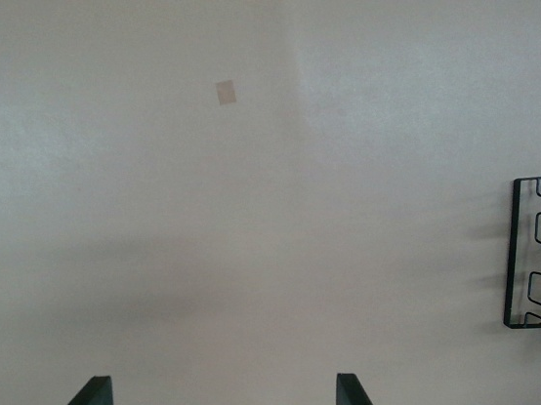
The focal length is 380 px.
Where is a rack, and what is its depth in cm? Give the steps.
Pixel: (532, 300)
Edge pixels: (531, 178), (531, 328)
Size in pixels = 328 - 178 = 150 px
True size ~ 22.8 cm
Depth = focal length * true size / size in pixels = 380 * 22.8 / 150 = 57.8 cm
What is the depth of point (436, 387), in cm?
59.9
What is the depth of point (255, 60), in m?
0.51
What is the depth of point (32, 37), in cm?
50.9
